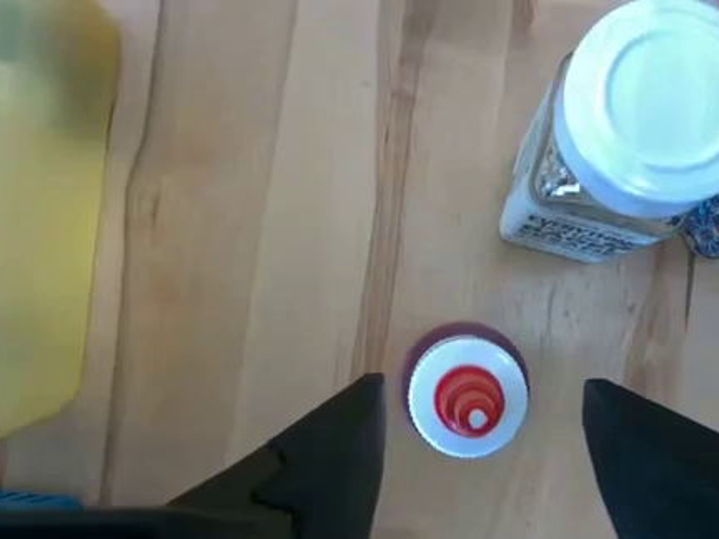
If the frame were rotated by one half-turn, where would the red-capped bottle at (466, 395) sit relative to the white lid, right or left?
Right
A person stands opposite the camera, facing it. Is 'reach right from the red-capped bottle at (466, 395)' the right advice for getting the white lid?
No
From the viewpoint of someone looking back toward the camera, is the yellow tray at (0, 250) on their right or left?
Right
